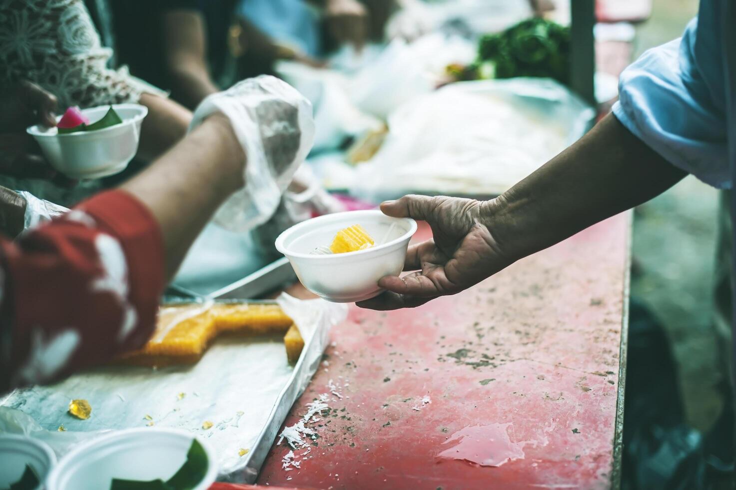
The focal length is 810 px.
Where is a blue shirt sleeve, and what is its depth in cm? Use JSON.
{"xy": [681, 102], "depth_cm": 73.3}
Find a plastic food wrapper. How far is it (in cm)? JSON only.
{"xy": [474, 138], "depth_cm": 135.3}
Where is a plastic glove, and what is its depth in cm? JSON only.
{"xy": [263, 144], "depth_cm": 76.6}
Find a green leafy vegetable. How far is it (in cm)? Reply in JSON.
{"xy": [522, 54], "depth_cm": 163.5}
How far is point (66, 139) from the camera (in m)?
0.83
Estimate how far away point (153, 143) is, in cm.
105.2
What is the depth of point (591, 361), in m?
0.85
